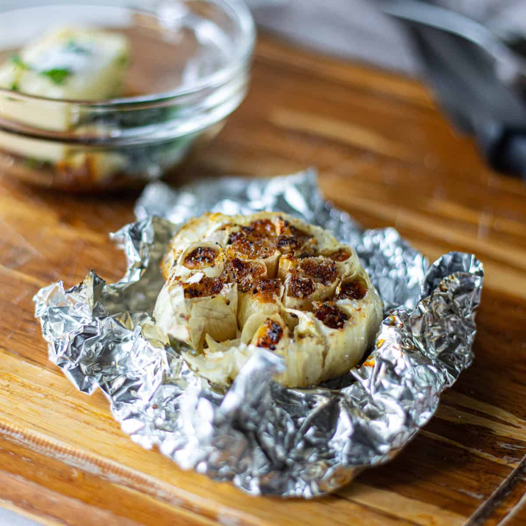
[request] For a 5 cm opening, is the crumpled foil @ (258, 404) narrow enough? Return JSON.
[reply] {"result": false}
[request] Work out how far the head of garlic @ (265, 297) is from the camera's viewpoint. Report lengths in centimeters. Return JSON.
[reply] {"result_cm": 25.5}
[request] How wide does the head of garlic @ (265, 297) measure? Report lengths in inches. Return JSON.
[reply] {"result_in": 2.4}
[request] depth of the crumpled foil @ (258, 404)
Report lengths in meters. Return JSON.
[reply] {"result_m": 0.233}
